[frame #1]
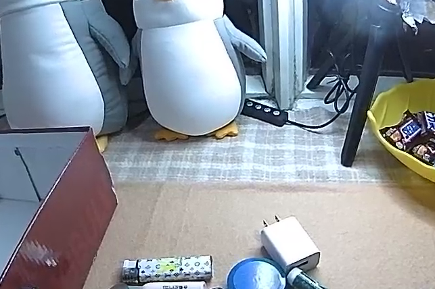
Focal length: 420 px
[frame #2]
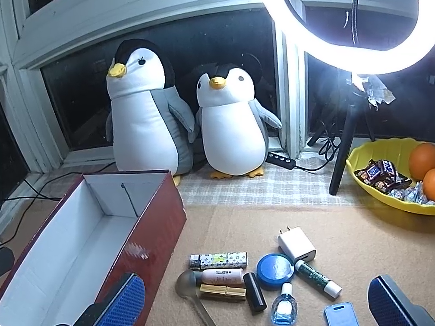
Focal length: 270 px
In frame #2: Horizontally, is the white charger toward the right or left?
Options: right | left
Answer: right
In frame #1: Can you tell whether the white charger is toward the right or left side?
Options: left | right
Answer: right
